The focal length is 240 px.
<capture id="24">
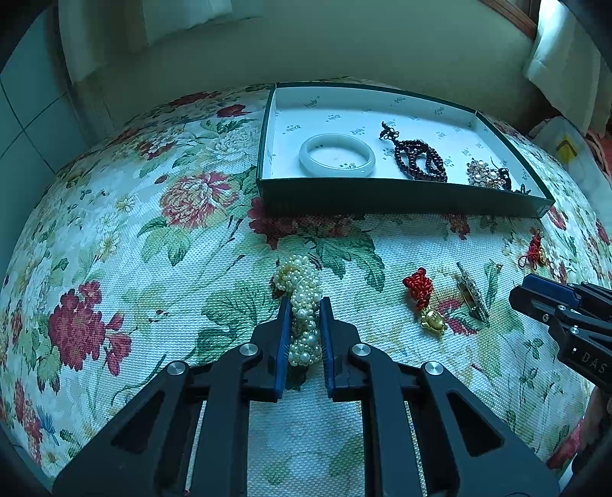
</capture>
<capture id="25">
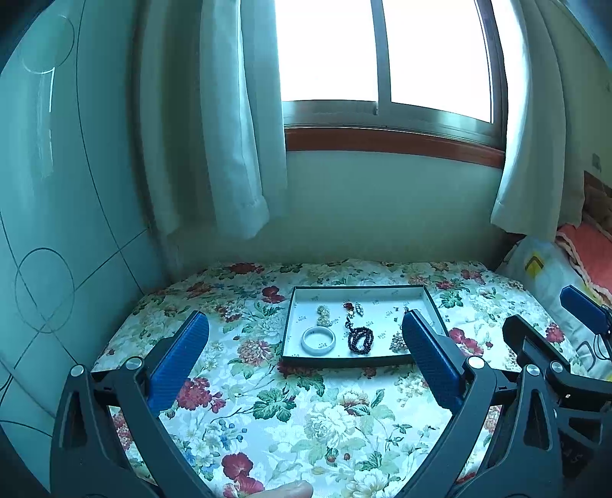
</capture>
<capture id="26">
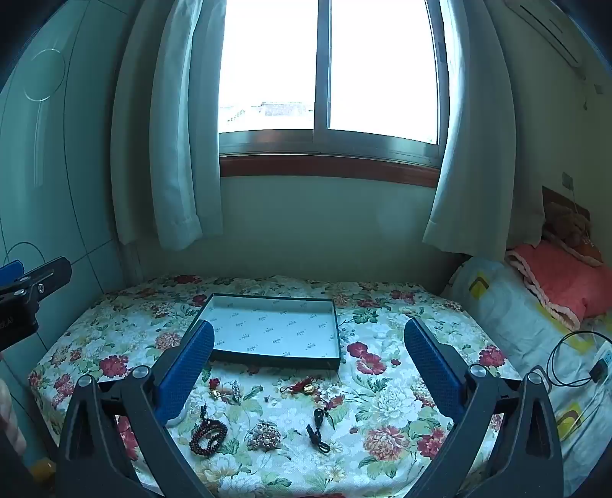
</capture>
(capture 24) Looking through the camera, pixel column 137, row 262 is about 0.14 m away.
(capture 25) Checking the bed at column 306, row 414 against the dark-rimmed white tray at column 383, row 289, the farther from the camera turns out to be the dark-rimmed white tray.
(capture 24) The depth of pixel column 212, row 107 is 0.34 m.
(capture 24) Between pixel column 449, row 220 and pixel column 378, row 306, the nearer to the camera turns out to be pixel column 378, row 306.
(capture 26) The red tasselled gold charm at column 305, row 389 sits 0.37 m from the camera.
